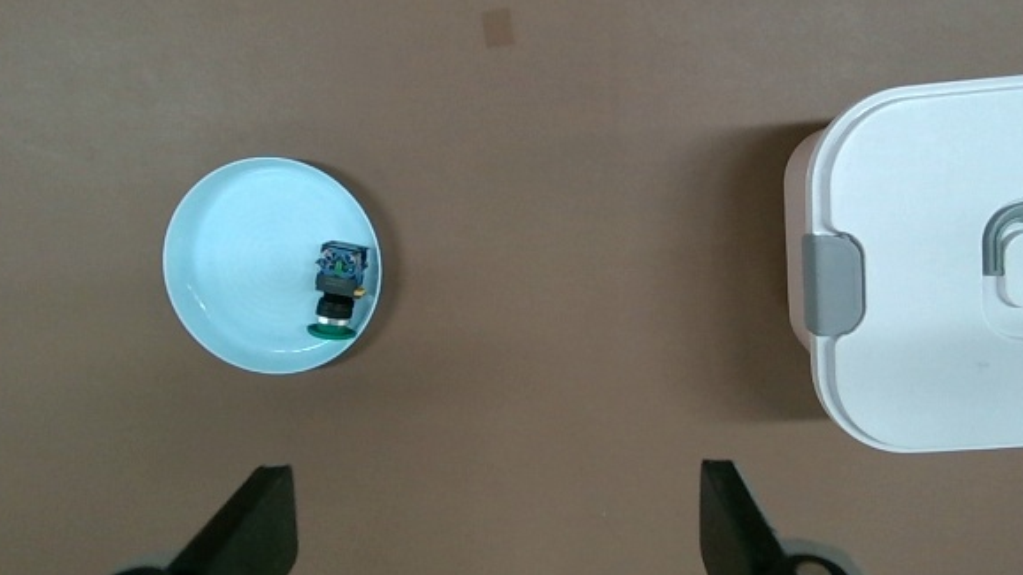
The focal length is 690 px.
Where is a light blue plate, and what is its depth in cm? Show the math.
Pixel: (246, 234)
Edges: (163, 265), (381, 265)
Span in the image = 381 - 163 = 218 px
True span ≈ 18.4 cm
Depth = focal length × true span / span in the image = 690 × 18.4 / 218 = 58.2 cm
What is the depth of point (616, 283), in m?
0.586
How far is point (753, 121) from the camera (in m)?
0.569
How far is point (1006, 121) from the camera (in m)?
0.410
